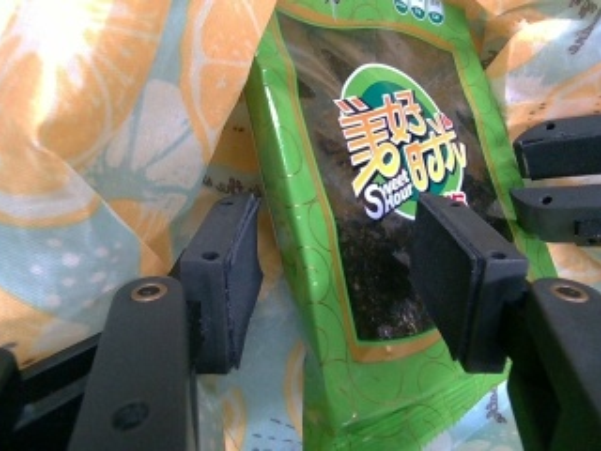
- The green seaweed snack packet at (363, 188) — depth?
- Approximately 4.4 inches.
- Pixel (323, 386) — depth?
- Approximately 3.7 inches.
- Pixel (382, 303) — depth?
- Approximately 4.1 inches.
- Pixel (278, 329) — depth?
- Approximately 4.3 inches.
- Pixel (200, 194) — depth?
- Approximately 4.4 inches.
